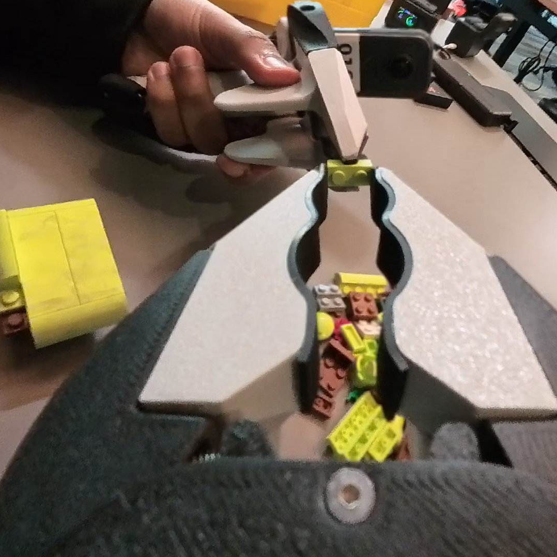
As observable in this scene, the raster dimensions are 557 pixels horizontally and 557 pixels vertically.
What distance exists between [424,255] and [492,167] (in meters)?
0.410

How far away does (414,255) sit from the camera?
90 millimetres

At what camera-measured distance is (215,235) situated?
254 millimetres

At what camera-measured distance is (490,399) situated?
64mm

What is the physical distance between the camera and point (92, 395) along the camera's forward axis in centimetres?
7.5

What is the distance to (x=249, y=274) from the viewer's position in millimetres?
91

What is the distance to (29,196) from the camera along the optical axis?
0.234m

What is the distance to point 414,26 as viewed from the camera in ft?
1.857

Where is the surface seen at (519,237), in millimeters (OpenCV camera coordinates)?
(226, -38, 354)

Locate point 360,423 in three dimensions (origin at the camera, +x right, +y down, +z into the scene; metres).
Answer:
(0.042, 0.065, 0.206)

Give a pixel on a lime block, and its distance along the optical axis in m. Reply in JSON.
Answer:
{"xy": [54, 271], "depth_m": 0.187}

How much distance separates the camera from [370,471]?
5.6 centimetres

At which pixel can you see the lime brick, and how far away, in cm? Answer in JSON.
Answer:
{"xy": [347, 175], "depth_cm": 13.9}
